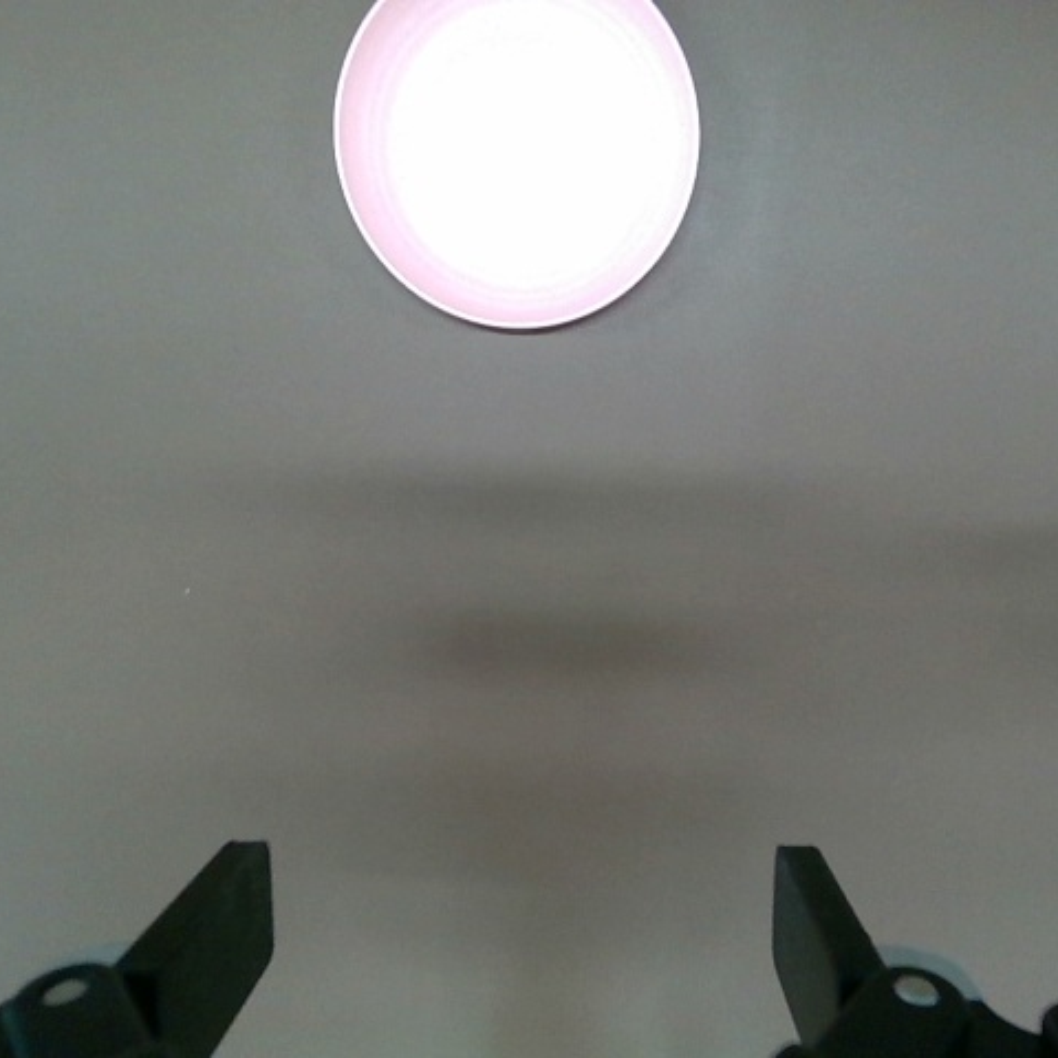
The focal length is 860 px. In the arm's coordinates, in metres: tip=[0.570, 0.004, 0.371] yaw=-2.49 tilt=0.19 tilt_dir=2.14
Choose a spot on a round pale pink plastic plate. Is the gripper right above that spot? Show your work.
Round pale pink plastic plate: pixel (516, 137)
Where the gripper would land: (571, 473)
Gap right in the picture ≈ -0.027 m
Gap up in the picture ≈ 0.193 m
Picture right, in the arm's axes = (cos(yaw), sin(yaw)) = (cos(-2.49), sin(-2.49)) = (-0.795, -0.606)
Picture up, in the arm's axes = (-sin(yaw), cos(yaw)) = (0.606, -0.795)
Move = gap right × picture right + gap up × picture up = -0.027 × (-0.795, -0.606) + 0.193 × (0.606, -0.795) = (0.138, -0.137) m
New position = tip + move = (0.570, 0.004) + (0.138, -0.137) = (0.708, -0.133) m
Distance to move = √(0.138² + (-0.137)²) = 0.194 m
Lined up (within 0.02 m)? 0.194 ≥ 0.02, so no
